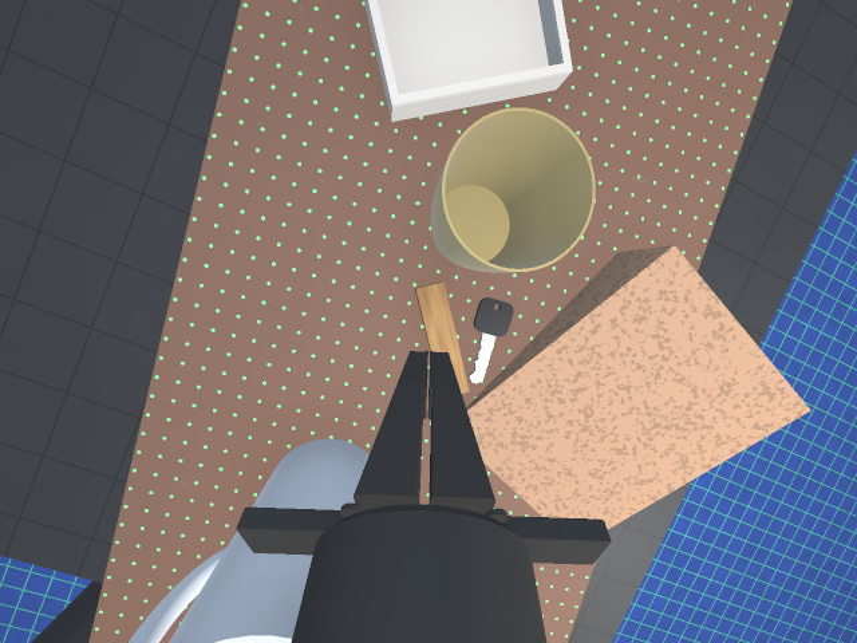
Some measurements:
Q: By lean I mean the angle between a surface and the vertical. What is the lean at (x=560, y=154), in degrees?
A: 1
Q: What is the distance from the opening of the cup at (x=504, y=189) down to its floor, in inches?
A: 2.8
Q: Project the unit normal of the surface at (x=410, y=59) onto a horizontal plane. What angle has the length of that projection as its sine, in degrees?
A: 0
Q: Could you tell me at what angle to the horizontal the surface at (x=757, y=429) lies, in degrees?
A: 16
